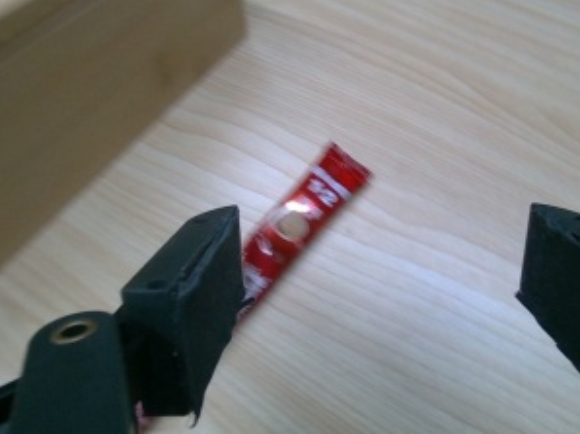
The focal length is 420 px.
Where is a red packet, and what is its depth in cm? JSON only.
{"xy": [292, 224], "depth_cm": 18.8}
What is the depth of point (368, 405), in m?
0.164
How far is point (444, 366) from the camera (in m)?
0.173
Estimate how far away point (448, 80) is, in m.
0.263
